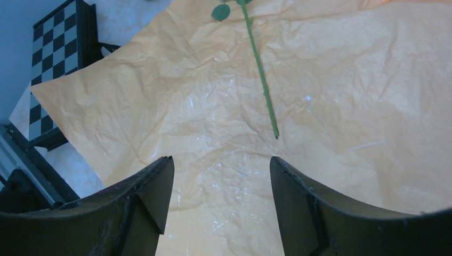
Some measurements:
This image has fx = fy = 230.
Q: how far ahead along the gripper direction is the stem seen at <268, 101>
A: 5.9 inches from the fingertips.
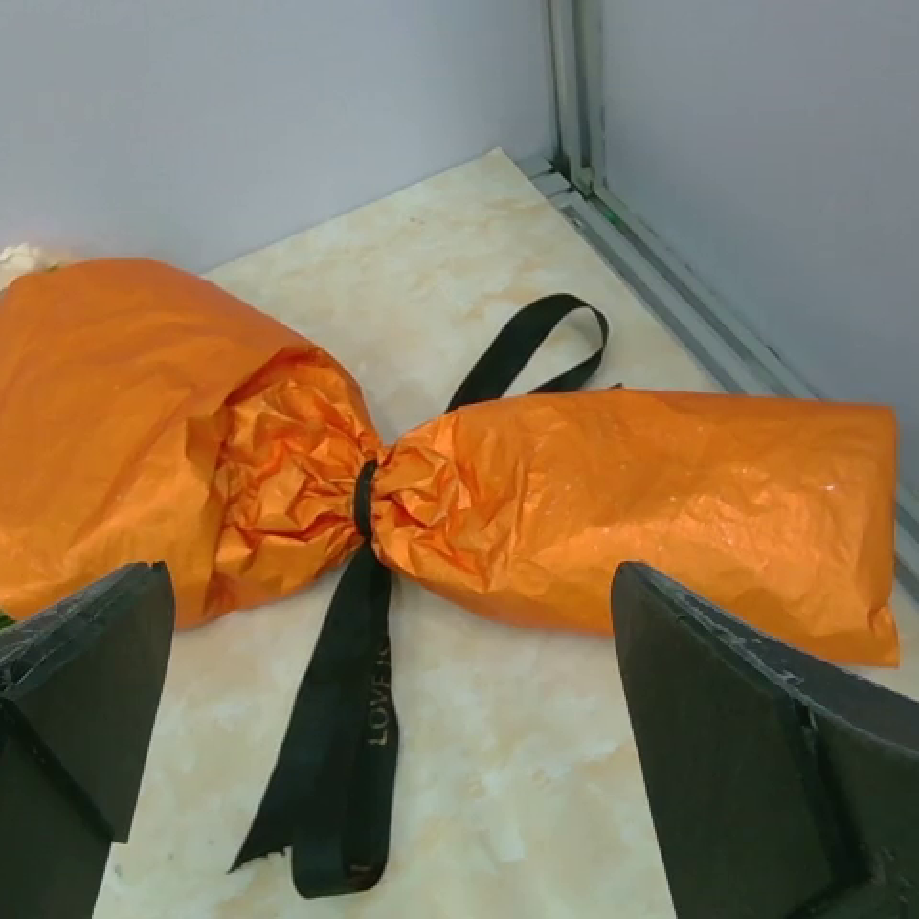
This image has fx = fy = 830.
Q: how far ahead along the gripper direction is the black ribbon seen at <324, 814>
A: 1.2 inches from the fingertips.
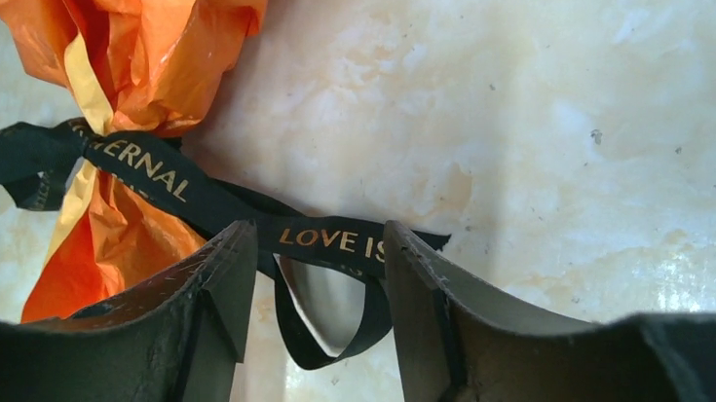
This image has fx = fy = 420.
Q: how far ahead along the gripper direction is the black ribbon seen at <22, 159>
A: 2.3 inches from the fingertips.
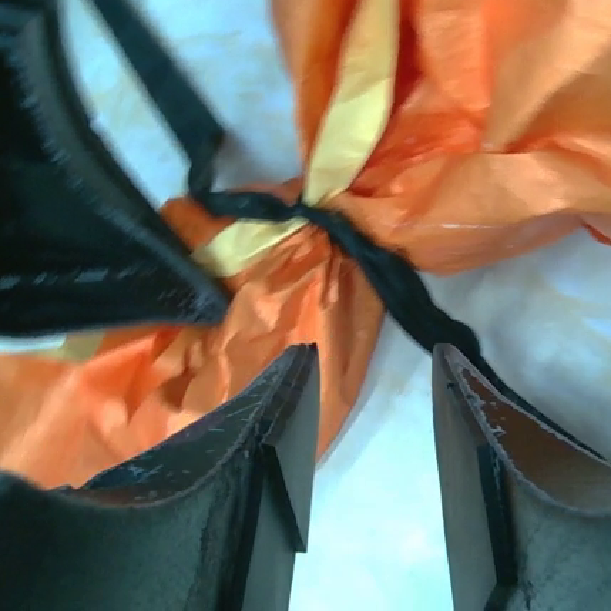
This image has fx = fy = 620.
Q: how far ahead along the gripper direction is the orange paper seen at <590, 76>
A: 1.9 inches from the fingertips.
